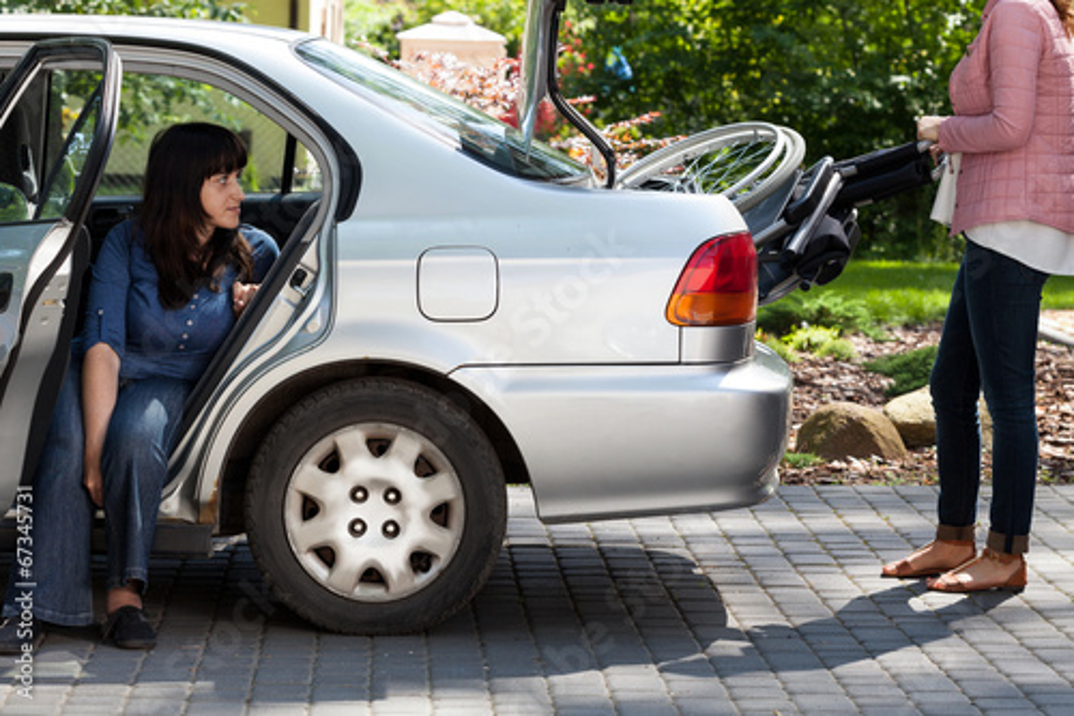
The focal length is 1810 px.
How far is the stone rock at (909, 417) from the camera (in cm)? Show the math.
Endpoints: (903, 394), (924, 447)
True size ≈ 26.4 cm
Size in pixels = sqrt((924 - 903)^2 + (447 - 394)^2) = 57 px
Distance from the camera = focal length * true size / size in pixels = 1810 * 26.4 / 57 = 838.3 cm
